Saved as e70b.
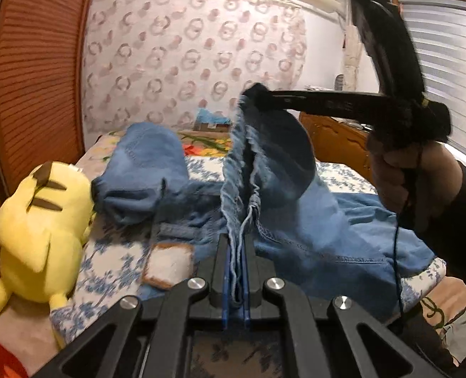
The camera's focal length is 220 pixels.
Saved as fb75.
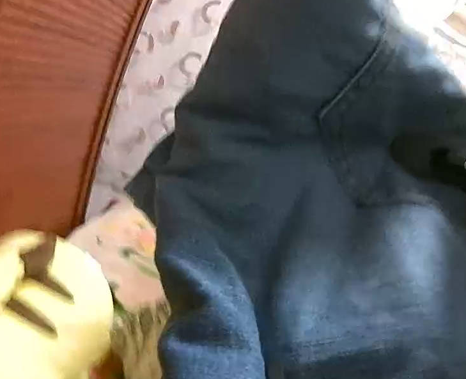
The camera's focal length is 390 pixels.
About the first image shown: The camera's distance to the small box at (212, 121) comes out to 202 centimetres.
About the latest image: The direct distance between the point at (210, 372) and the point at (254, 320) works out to 3 centimetres.
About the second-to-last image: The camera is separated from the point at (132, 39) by 150 centimetres.
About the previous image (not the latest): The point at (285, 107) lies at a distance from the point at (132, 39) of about 209 centimetres.
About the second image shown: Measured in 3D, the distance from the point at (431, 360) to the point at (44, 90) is 85 centimetres.
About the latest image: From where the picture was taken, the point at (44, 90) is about 76 centimetres away.
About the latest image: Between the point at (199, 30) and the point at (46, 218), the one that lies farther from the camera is the point at (199, 30).
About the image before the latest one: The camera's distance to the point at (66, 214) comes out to 42 centimetres.
